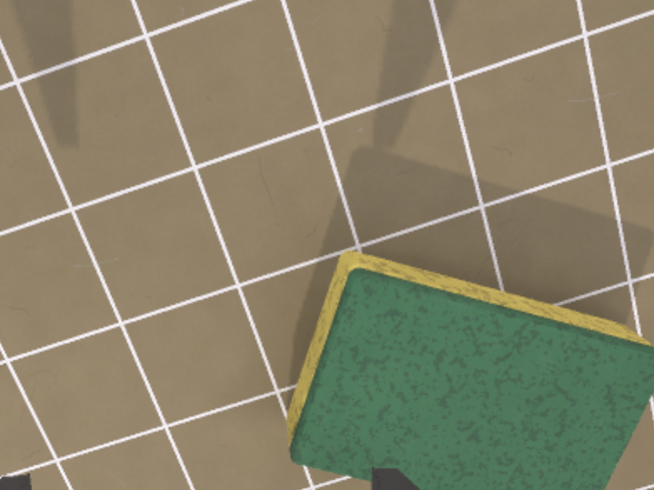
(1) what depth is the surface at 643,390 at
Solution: Estimated at 19.9 centimeters.
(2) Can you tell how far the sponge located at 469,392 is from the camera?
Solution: It's about 19.2 centimeters away.
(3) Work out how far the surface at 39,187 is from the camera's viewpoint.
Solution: I'd estimate 18.4 centimeters.
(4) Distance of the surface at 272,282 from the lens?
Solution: It's roughly 20.1 centimeters from the lens.
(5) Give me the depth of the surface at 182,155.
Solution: Maybe 18.7 centimeters.
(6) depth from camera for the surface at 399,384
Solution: It's 18.9 centimeters away.
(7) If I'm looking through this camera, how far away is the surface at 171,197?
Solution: 19.0 centimeters, roughly.
